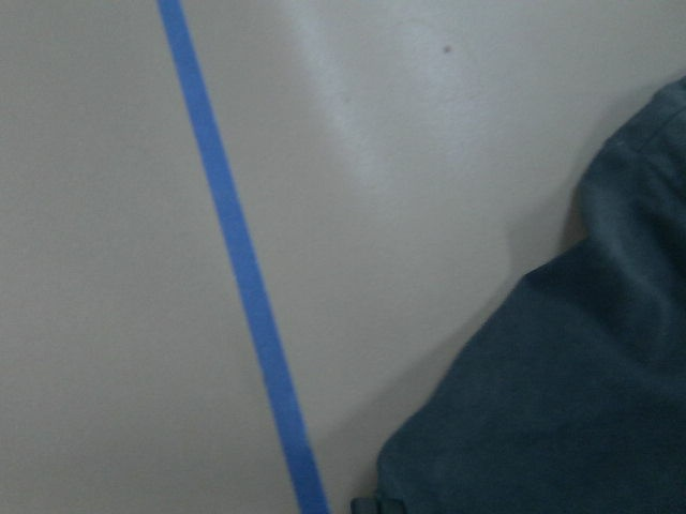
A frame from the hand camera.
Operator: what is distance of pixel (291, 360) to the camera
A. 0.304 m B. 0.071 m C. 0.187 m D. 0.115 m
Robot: C
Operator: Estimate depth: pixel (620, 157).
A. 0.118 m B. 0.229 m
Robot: B
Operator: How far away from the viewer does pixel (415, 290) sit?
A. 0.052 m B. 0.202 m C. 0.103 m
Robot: B
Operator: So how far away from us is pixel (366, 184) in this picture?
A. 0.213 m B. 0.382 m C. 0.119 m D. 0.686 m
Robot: A
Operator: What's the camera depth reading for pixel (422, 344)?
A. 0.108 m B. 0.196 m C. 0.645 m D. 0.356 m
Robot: B
